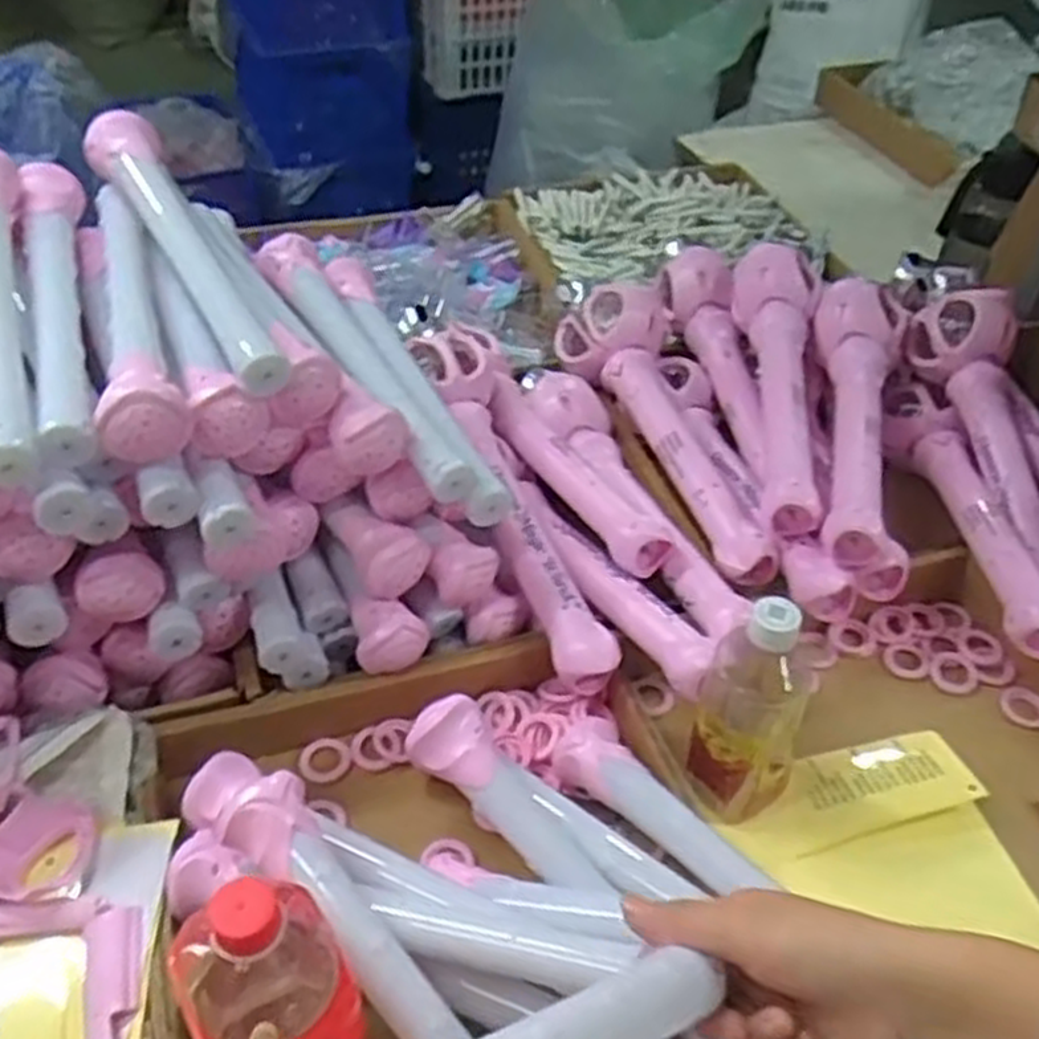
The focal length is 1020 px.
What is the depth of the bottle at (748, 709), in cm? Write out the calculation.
Edge pixels: (778, 596), (723, 820)
True span: about 15.7 cm
Span in the image = sqrt((778 - 723)^2 + (820 - 596)^2) = 231 px
Depth = focal length * true span / span in the image = 1020 * 15.7 / 231 = 69.3 cm
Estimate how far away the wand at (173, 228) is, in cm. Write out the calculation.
Edge pixels: (102, 113), (270, 394)
True span: about 22.6 cm
Span in the image = sqrt((270 - 102)^2 + (394 - 113)^2) = 327 px
Depth = focal length * true span / span in the image = 1020 * 22.6 / 327 = 70.5 cm
